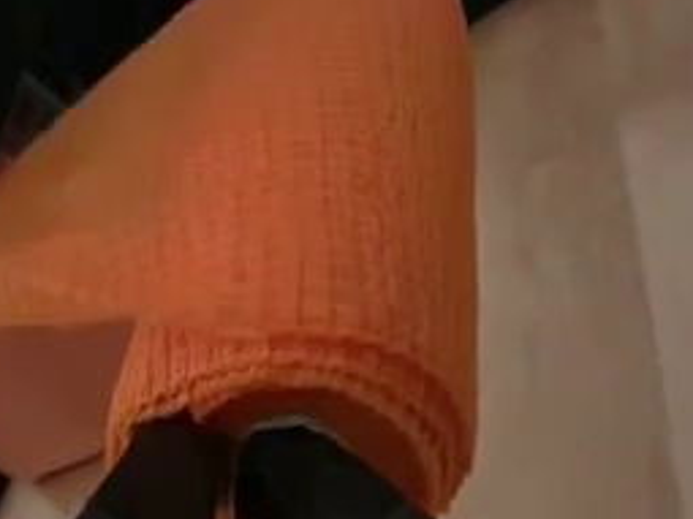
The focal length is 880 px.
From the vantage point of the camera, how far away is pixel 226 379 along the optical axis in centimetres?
9.5

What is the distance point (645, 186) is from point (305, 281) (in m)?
0.314

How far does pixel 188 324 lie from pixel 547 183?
1.154ft

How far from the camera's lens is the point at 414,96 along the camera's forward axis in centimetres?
13.0

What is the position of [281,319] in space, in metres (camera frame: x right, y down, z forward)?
(-0.008, 0.007, 0.099)

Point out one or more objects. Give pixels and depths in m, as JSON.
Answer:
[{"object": "roll", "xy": [319, 216], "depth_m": 0.109}]

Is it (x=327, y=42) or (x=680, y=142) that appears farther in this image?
(x=680, y=142)

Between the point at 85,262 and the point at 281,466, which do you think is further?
the point at 85,262

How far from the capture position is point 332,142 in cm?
11.8

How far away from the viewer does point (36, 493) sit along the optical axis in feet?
1.894

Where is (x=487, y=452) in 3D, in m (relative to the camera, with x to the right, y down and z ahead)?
(0.050, 0.072, 0.345)

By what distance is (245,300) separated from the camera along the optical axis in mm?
101

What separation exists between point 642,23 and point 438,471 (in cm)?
41.1

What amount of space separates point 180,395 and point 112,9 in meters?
4.160

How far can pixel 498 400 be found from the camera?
0.361 m

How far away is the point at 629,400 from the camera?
0.323m

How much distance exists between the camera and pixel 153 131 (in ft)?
0.430

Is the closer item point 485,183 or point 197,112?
point 197,112
